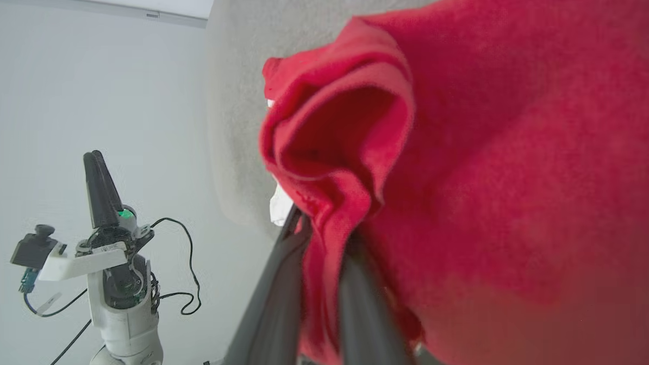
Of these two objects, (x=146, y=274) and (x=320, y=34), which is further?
(x=146, y=274)

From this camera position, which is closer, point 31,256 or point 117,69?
point 31,256

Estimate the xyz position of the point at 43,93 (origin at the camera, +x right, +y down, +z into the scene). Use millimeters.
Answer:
(-730, -231, 630)

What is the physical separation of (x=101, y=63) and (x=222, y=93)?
62.9cm

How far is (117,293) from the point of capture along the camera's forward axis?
11.15 inches

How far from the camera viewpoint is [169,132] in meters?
0.808

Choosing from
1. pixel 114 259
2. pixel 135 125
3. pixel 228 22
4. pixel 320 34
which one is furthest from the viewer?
pixel 135 125

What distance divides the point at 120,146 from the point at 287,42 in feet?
2.413

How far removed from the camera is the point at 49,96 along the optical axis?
64.0 cm

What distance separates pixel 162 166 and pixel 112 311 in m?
0.608

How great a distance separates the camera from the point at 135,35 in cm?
81.7

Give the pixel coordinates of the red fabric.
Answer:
[327, 225]

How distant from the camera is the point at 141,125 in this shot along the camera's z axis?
77.1 cm

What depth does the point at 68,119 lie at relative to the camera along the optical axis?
2.191 ft

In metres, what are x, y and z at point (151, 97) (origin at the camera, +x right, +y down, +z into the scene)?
(-0.569, -0.280, 0.842)

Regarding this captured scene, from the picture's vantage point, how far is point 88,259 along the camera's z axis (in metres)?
0.274

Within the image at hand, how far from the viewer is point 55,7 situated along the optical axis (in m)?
0.690

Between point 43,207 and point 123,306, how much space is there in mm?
630
